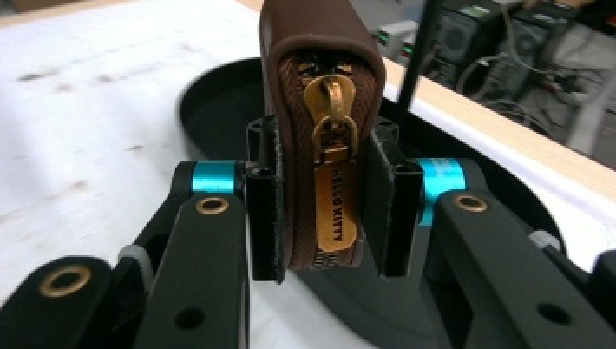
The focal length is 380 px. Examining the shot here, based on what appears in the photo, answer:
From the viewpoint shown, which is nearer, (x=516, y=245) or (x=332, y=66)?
(x=516, y=245)

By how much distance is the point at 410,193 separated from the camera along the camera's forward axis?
0.083 metres

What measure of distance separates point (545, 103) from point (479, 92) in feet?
0.936

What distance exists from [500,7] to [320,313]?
60.13 inches

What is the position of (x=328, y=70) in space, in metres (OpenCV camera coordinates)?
(0.005, -0.025, 0.090)

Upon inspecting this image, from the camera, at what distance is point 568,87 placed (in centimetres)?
165.7

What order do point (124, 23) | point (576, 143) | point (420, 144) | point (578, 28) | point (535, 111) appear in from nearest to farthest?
point (420, 144) < point (124, 23) < point (576, 143) < point (535, 111) < point (578, 28)

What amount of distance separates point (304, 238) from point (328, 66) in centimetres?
4.5

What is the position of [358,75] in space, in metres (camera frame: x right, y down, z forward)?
(0.012, -0.024, 0.091)

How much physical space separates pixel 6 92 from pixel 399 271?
1.313 feet

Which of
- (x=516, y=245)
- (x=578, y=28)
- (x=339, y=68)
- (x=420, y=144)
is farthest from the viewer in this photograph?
(x=578, y=28)

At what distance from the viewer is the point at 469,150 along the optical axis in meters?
0.276

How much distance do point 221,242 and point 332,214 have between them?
4.4cm

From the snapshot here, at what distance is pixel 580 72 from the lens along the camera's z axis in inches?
66.69

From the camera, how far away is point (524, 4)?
58.57 inches

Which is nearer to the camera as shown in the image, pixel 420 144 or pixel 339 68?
pixel 339 68

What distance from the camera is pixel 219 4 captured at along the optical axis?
0.520 metres

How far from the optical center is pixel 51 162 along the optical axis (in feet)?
0.903

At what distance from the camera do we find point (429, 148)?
30.0cm

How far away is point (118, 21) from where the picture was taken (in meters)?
0.459

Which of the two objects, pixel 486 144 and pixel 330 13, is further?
pixel 486 144

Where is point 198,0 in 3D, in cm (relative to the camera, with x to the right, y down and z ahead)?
(-15.5, -24.6, 52.2)

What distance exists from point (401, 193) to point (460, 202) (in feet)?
0.040
